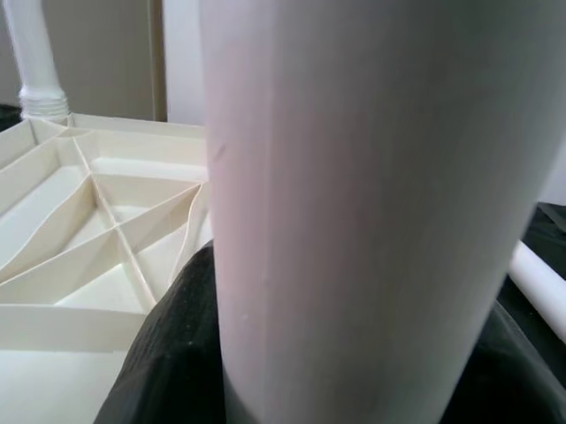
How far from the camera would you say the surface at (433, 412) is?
6.4 centimetres

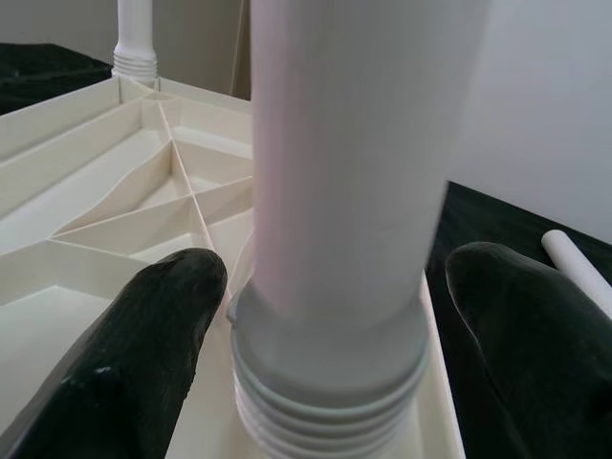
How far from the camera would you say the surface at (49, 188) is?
24.5 centimetres

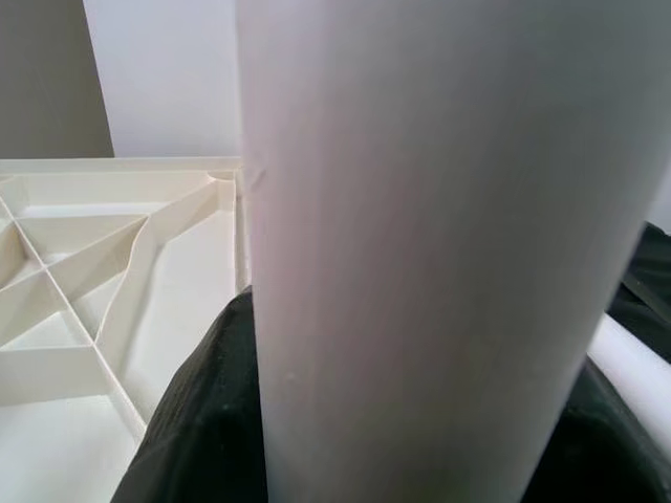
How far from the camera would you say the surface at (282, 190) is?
5.4 centimetres

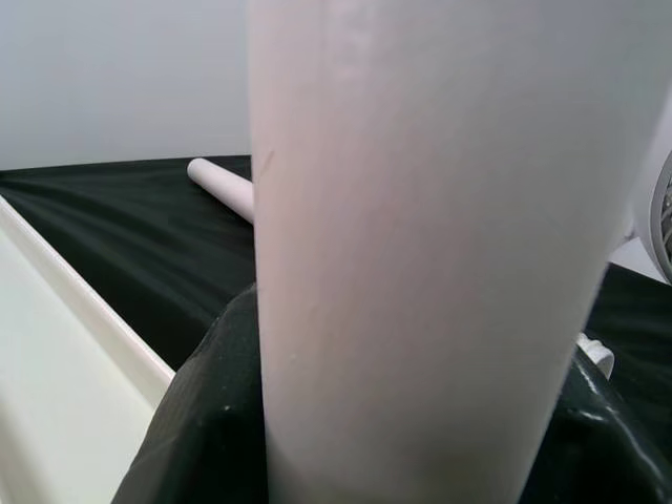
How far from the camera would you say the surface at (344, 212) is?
5.0 centimetres

